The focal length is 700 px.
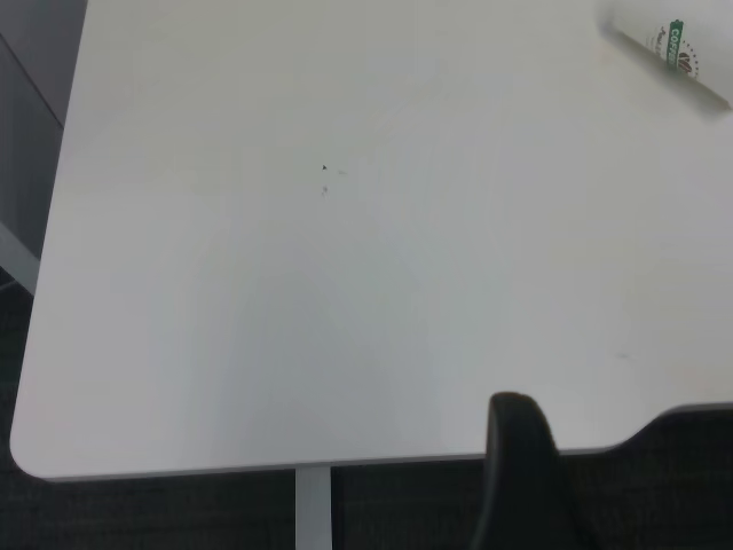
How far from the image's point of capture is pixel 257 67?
0.622 metres

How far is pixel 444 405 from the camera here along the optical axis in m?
0.484

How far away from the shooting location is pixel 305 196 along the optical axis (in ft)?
1.844

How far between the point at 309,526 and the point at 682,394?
0.925m

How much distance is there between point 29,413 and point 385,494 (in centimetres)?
89.1

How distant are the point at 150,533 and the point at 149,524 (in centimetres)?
1.6

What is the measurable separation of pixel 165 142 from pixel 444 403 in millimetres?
318

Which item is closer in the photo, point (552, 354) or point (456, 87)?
point (552, 354)

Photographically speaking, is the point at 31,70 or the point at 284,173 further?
the point at 31,70

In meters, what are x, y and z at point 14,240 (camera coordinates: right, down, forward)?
(-0.320, -0.039, 0.630)

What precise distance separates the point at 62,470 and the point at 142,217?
0.198m

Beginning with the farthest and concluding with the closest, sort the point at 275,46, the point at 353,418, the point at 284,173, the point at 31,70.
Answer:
the point at 31,70 → the point at 275,46 → the point at 284,173 → the point at 353,418

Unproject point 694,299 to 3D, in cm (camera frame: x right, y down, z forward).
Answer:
(23.2, 1.2, 51.2)

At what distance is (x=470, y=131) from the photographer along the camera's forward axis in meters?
0.584

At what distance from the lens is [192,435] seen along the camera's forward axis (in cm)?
48.1

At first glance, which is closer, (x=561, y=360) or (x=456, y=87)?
(x=561, y=360)

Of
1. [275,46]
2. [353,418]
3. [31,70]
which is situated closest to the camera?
[353,418]

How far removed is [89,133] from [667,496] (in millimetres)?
1130

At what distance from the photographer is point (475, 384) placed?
1.608 feet

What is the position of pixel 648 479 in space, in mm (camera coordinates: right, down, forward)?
(494, 354, 1275)

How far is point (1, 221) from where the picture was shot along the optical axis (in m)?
0.619

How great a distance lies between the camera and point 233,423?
484 mm

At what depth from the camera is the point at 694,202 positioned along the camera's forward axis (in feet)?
1.796
